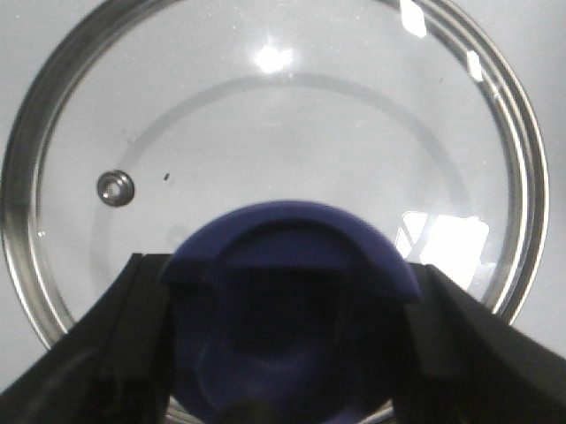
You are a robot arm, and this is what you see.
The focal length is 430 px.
Depth estimate for point [431, 411], please.
8.1 centimetres

What's the depth of point [164, 88] in this frame?
17.0 centimetres

Q: distance between point [34, 99] and point [319, 299]?
11.8 centimetres

